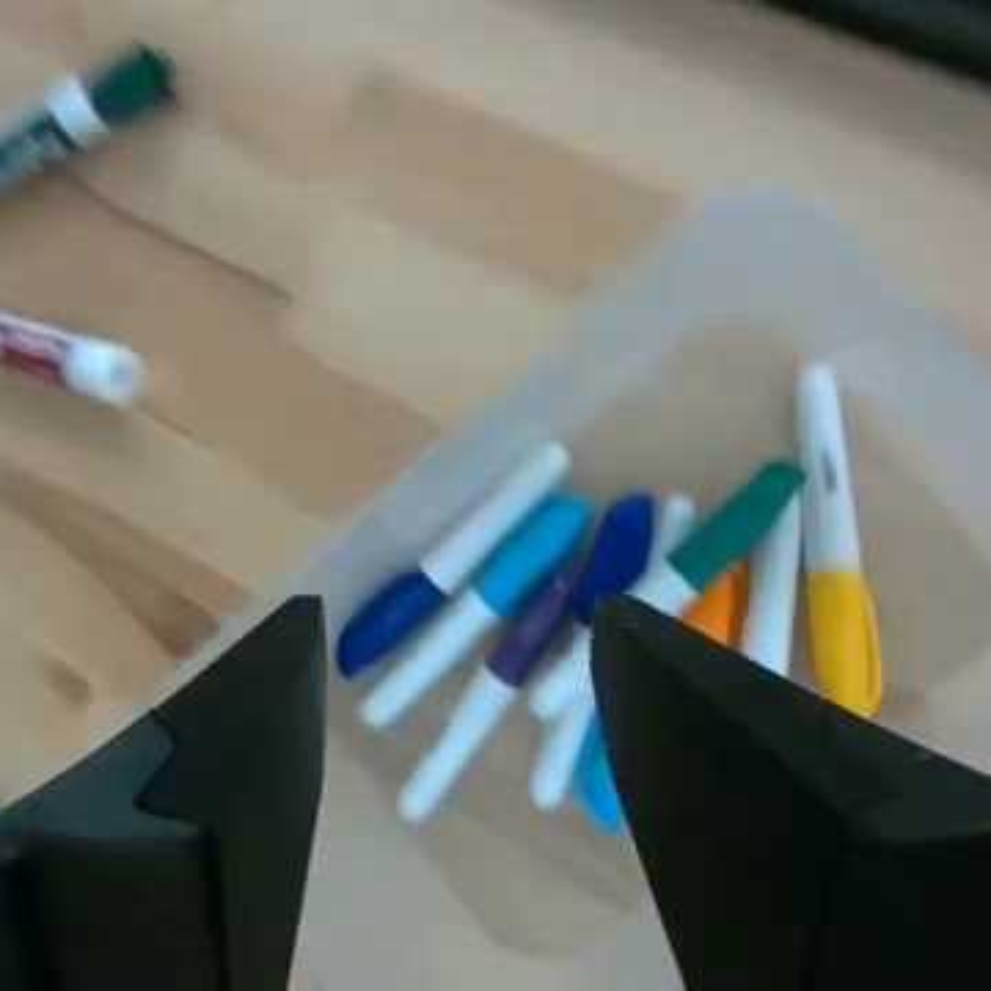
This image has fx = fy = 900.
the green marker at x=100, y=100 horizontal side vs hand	left
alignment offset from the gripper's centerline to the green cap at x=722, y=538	right by 7.1 centimeters; down by 3.3 centimeters
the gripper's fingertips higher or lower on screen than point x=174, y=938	higher
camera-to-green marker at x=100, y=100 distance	28.6 centimeters
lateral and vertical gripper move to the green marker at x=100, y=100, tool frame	left by 10.4 centimeters; up by 7.3 centimeters
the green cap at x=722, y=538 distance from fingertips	13.3 centimeters
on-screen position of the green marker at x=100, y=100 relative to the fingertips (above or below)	above
